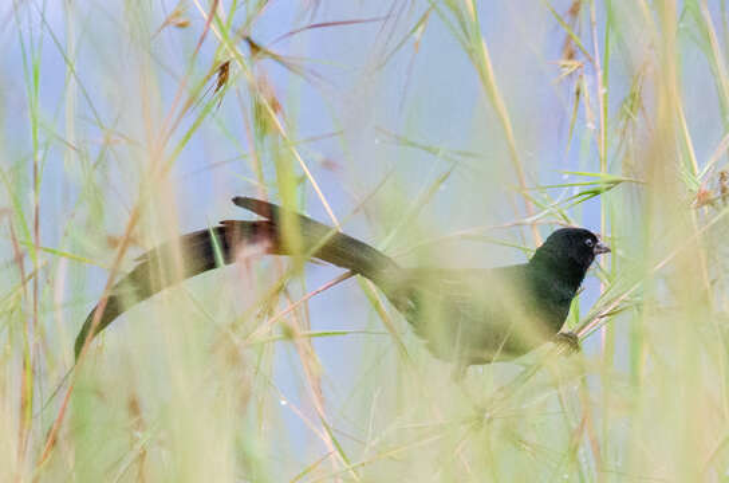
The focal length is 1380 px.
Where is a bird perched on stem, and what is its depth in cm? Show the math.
Location: (417, 294)
Edge pixels: (140, 262), (570, 298)
Apparent span = √((570 - 140)² + (298 - 262)²) = 432 px
Real span ≈ 23.0 cm
Distance from the camera = focal length × real span / apparent span = 1380 × 23.0 / 432 = 73.5 cm
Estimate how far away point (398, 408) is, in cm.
73.3
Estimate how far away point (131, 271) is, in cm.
71.9
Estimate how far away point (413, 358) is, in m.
0.733
